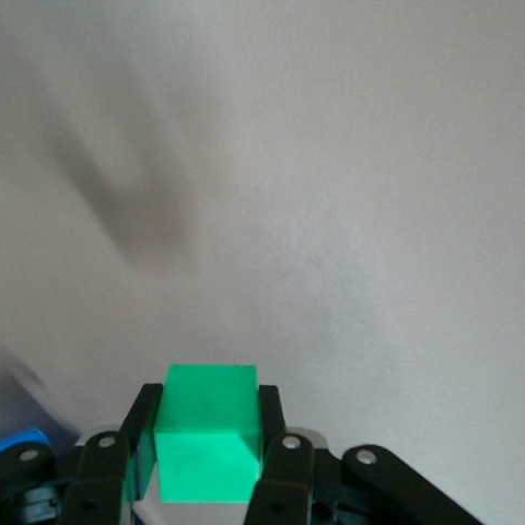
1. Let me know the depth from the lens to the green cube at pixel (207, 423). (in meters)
0.133 m.
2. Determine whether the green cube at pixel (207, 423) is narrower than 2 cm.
No.
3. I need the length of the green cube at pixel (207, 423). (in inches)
1.8 in.
